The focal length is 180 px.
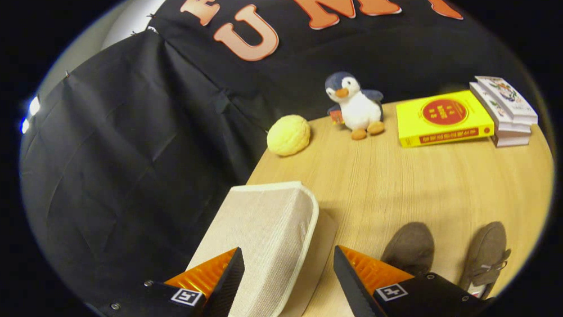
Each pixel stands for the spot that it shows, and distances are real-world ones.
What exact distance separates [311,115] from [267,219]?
82.2 centimetres

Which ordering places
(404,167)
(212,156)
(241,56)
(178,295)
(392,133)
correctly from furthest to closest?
(212,156), (241,56), (392,133), (404,167), (178,295)

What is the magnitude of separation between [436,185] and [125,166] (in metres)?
1.14

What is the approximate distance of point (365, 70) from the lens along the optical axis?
1.930 feet

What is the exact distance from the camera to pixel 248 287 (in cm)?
18.4

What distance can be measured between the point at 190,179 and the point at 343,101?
2.752 ft

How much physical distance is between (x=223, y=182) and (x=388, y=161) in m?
0.90

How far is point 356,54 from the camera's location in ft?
1.79

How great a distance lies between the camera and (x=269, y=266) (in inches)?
7.73

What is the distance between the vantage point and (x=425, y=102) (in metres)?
0.40

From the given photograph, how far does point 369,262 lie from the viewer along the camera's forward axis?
100 mm

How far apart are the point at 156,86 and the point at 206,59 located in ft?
1.10

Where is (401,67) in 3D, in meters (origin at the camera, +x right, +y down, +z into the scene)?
(0.431, -0.398, 0.486)

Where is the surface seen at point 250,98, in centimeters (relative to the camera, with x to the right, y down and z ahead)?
(-18.9, -41.6, 105.3)

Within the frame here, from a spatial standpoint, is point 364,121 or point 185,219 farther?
point 185,219

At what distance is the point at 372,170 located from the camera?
43.1cm

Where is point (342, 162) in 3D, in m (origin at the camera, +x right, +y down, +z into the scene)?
(0.176, 0.011, 0.517)

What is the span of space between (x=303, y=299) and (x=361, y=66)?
834 mm

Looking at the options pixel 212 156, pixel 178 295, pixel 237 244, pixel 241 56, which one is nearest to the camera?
pixel 178 295

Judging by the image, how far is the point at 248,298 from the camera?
168mm

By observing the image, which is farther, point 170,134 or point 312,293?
point 170,134

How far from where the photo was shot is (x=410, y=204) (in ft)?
0.99

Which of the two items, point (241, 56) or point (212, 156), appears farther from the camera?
point (212, 156)
